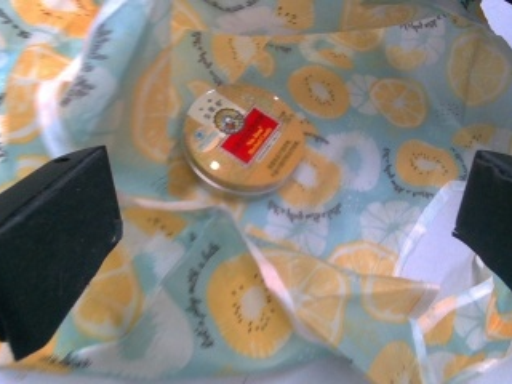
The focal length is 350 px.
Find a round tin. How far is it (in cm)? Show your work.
Position in the image: (245, 140)
Edges: (200, 97), (282, 180)
Apparent span = √((282 - 200)² + (180 - 97)²) = 117 px
Physical span ≈ 6.9 cm
Depth = focal length × physical span / apparent span = 350 × 6.9 / 117 = 20.6 cm
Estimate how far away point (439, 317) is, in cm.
19.9
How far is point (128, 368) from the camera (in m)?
0.133
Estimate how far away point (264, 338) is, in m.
0.159
